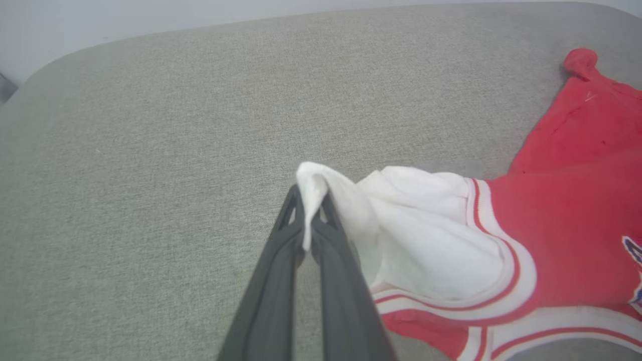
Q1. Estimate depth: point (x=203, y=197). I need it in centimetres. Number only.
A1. 19.1

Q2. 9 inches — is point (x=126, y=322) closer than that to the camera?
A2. yes

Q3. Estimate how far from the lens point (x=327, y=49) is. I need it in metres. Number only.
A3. 0.303

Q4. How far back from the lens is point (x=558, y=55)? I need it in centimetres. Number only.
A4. 29.4

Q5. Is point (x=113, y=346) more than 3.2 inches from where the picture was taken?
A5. yes

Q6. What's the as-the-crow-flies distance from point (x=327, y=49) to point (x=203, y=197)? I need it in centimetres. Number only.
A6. 22.9

